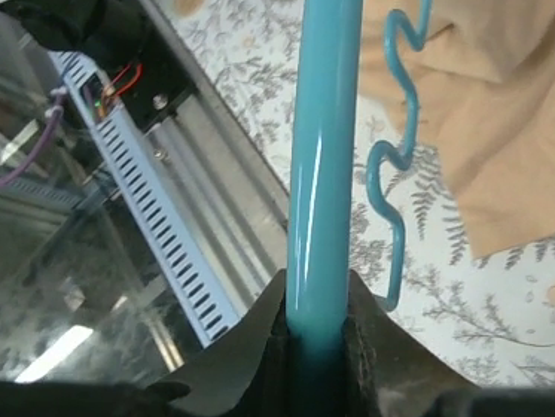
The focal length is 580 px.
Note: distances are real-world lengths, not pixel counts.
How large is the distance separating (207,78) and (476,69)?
0.274 meters

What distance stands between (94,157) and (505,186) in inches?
15.72

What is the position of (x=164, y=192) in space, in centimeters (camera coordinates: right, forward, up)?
(-10.2, 53.9, 1.4)

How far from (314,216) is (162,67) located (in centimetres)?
49.3

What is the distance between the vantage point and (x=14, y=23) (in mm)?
728

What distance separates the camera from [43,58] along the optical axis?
682 mm

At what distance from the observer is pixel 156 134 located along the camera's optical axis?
1.842 feet

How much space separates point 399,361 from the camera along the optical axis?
0.282 ft

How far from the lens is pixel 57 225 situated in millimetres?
600

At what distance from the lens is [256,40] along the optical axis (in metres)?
0.530

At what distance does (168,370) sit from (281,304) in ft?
1.335

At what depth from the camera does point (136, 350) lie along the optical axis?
1.688 ft

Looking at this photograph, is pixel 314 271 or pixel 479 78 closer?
pixel 314 271

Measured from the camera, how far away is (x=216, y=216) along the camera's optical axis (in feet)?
1.661

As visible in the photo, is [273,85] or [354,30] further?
[273,85]

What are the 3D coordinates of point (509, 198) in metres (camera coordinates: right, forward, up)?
(0.157, 0.384, 0.007)
